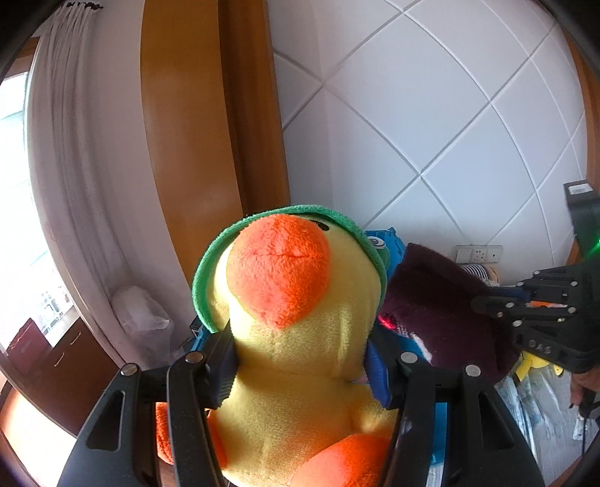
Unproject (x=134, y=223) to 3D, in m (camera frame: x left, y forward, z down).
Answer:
(0.794, 0.887, -0.146)

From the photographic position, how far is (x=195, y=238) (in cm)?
68.5

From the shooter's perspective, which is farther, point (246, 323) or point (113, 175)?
point (113, 175)

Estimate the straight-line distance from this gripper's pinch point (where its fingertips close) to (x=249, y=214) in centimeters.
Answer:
58.6

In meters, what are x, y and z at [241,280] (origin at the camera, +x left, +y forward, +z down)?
(0.023, 0.087, 0.010)

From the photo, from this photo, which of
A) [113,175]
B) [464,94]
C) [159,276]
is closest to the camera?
[464,94]

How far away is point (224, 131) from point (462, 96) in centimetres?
74.6

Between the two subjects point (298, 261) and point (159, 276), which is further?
point (159, 276)

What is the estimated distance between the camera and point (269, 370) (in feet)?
0.287

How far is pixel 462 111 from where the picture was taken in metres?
0.497

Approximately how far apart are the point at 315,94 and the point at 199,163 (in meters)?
0.393

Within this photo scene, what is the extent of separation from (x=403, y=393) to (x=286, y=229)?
2.94 inches

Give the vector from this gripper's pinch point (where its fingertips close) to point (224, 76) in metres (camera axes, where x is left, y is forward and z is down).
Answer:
(0.197, 0.308, -0.492)

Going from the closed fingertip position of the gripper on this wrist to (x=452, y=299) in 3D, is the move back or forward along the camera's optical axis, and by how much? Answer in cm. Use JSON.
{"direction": "forward", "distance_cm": 4.5}

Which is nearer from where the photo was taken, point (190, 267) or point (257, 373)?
point (257, 373)

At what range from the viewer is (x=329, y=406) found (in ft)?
0.276

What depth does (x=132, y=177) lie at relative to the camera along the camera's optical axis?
30.48 inches

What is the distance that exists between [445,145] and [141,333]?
1.446 metres

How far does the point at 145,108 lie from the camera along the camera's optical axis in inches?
18.53

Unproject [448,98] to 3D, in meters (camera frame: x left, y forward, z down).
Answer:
(-0.467, 0.489, -0.490)

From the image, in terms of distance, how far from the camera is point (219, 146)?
53.0 cm

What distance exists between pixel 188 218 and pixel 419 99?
81.2cm

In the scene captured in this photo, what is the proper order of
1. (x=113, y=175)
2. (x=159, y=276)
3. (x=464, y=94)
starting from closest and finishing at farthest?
(x=464, y=94), (x=113, y=175), (x=159, y=276)

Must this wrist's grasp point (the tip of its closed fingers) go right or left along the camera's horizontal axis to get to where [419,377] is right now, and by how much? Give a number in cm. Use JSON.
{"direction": "right", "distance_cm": 4.1}

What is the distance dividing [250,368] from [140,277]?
129.6 cm

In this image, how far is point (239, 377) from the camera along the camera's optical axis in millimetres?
89

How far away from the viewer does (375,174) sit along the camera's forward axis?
0.663 m
